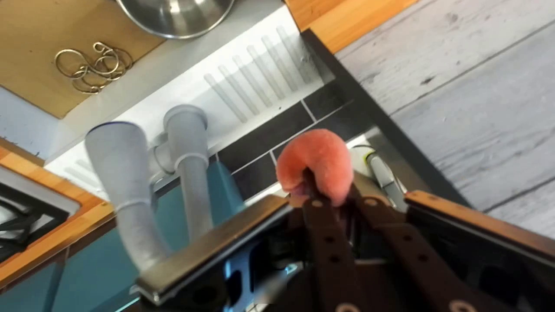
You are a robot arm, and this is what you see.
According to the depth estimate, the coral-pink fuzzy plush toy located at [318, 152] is 147mm from the camera.
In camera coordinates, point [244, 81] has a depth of 355mm.
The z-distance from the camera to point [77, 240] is 455mm.
